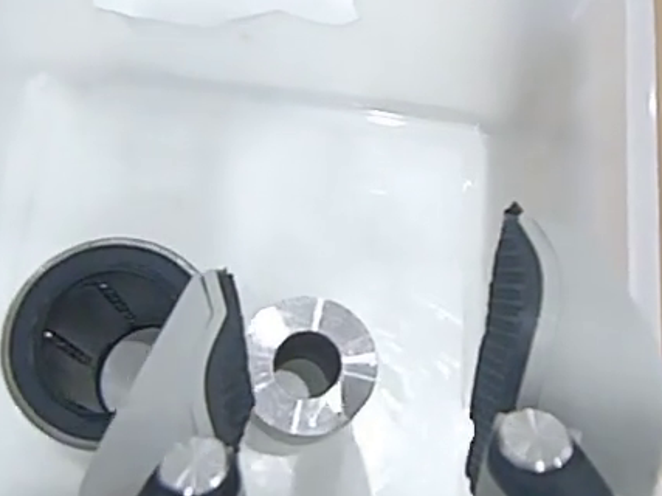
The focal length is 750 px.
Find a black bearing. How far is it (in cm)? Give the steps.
Location: (72, 338)
Opposite edges: (29, 419), (129, 241)
Apparent span = sqrt((129 - 29)**2 + (419 - 241)**2) = 204 px
Physical span ~ 4.8 cm
Depth = focal length * physical span / apparent span = 750 * 4.8 / 204 = 17.6 cm
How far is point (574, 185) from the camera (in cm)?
21.4
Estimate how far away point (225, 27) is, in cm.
23.8
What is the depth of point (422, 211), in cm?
27.4
